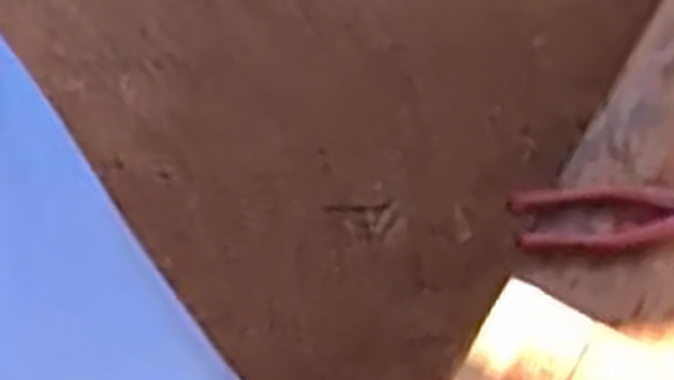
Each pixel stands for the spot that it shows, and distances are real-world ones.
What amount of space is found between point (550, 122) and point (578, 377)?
1015mm

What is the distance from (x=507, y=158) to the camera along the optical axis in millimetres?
1641

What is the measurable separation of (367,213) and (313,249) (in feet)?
0.28

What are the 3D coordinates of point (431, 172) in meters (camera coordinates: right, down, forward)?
(0.119, -0.022, 1.627)

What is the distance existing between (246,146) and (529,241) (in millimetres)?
832

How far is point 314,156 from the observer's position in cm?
164.0

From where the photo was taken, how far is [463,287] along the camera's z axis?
60.36 inches

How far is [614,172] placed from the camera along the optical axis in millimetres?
888

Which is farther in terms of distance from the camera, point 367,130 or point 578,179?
point 367,130

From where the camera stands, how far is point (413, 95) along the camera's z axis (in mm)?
1706

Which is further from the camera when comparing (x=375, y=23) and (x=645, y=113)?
(x=375, y=23)

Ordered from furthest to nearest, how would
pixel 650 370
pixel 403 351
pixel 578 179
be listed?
1. pixel 403 351
2. pixel 578 179
3. pixel 650 370

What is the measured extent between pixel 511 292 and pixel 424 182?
898 millimetres

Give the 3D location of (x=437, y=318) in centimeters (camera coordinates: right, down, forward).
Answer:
(12.0, 15.4, 152.4)

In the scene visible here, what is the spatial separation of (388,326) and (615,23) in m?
0.56

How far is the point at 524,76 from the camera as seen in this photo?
1.73 m

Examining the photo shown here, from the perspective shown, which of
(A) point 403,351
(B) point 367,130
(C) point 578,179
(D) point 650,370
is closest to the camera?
(D) point 650,370

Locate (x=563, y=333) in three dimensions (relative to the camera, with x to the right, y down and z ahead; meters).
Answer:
(0.126, 0.080, 0.709)

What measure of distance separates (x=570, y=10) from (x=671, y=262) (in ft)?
3.23

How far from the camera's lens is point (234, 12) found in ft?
5.83

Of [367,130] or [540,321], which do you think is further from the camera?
[367,130]

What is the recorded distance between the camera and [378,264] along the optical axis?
1.55 m

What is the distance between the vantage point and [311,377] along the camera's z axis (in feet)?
5.00
